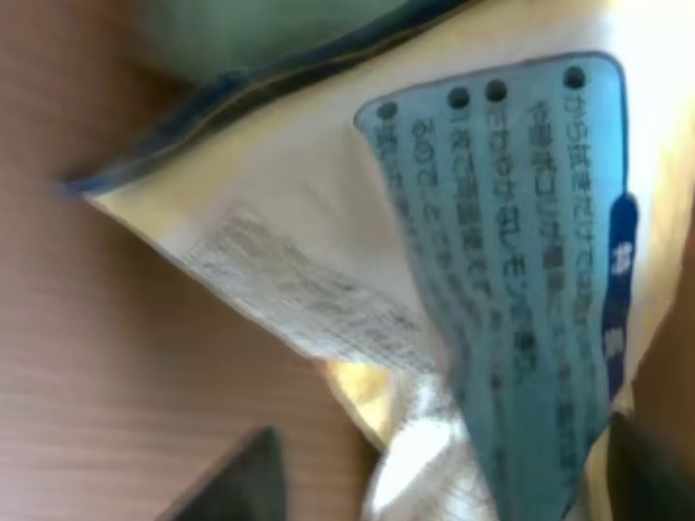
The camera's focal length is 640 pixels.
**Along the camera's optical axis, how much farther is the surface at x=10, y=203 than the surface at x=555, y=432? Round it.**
6 cm

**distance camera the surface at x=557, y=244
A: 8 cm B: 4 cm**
A

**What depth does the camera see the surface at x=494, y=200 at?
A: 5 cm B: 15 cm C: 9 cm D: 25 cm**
C

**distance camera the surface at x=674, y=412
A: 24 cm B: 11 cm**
A

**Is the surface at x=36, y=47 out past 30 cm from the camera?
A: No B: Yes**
A

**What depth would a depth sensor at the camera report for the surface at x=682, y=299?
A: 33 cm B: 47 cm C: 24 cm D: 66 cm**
C

